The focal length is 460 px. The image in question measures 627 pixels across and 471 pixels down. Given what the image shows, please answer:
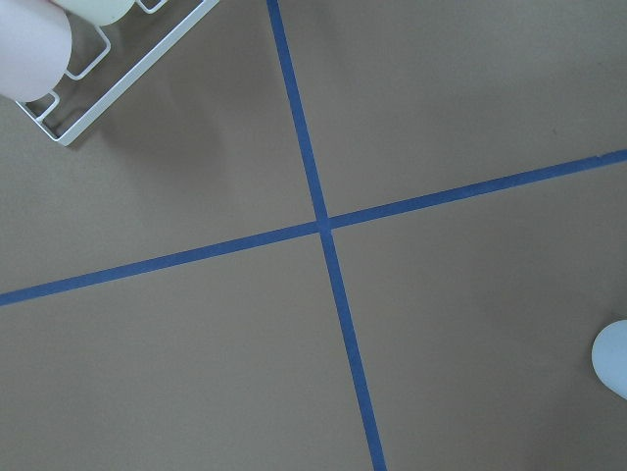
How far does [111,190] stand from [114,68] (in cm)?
11.0

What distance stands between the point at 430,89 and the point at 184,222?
0.238 metres

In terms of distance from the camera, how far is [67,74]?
0.384 m

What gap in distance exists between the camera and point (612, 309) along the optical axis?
1.191ft

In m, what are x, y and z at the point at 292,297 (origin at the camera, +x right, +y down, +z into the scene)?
(-0.018, 0.049, 0.378)

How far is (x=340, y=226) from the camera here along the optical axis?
1.251 feet

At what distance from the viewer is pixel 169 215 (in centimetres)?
39.1

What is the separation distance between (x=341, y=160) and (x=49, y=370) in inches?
11.95

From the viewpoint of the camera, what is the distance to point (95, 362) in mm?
382

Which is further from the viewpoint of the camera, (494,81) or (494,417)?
(494,81)

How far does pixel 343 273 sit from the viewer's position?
1.239ft

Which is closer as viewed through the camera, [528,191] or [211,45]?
[528,191]

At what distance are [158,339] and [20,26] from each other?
243 millimetres

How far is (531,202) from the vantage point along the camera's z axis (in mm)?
374

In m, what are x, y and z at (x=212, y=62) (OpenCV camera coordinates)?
(-0.090, -0.155, 0.401)

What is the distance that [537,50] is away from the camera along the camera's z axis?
0.387m

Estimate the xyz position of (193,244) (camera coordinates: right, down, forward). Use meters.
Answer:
(-0.102, 0.006, 0.387)

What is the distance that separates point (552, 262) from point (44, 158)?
44.2 centimetres

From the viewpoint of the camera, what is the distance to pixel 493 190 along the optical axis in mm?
377

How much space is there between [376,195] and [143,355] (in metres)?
0.236

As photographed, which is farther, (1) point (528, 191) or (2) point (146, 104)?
(2) point (146, 104)
